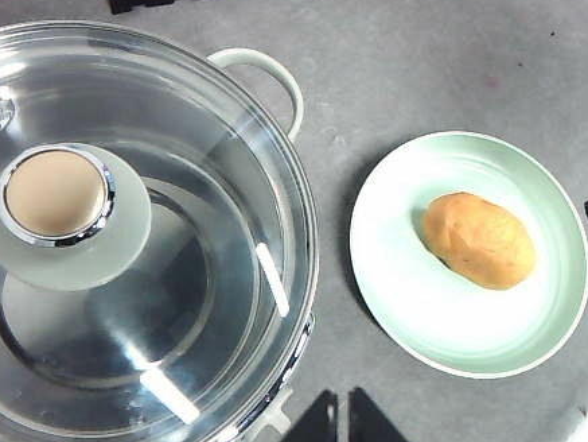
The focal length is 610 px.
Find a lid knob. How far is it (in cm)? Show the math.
Position in the image: (57, 193)
Endpoints: (55, 147), (55, 245)
Apparent size = 245 − 147 = 98 px
Real size ≈ 4.3 cm
Depth = focal length × real size / apparent size = 610 × 4.3 / 98 = 26.8 cm
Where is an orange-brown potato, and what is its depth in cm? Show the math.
Position in the image: (482, 240)
Endpoints: (426, 210), (532, 269)
Apparent size = √((532 − 426)² + (269 − 210)²) = 121 px
Real size ≈ 9.3 cm
Depth = focal length × real size / apparent size = 610 × 9.3 / 121 = 46.9 cm
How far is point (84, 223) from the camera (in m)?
0.256
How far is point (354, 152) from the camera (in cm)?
51.4
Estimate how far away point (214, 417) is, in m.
0.307
